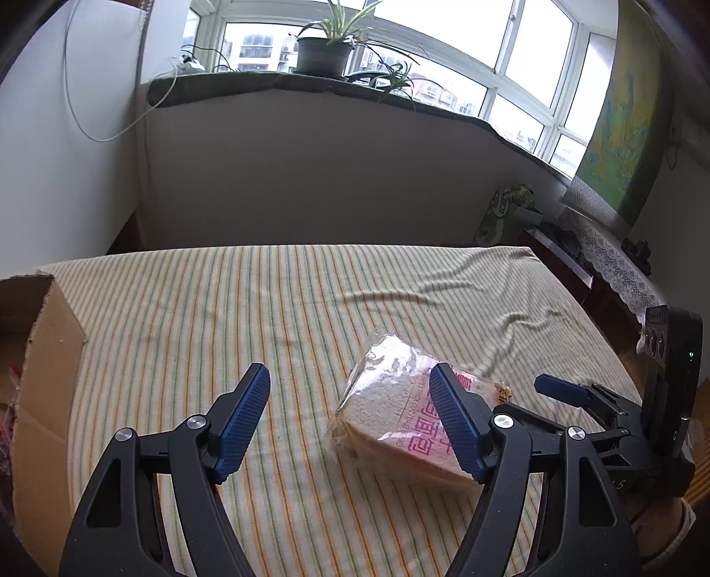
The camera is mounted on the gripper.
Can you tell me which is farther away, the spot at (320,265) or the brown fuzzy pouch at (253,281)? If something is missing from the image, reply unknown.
unknown

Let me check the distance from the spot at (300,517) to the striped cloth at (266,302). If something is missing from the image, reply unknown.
approx. 166 millimetres

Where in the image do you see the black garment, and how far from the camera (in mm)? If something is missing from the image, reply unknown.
unknown

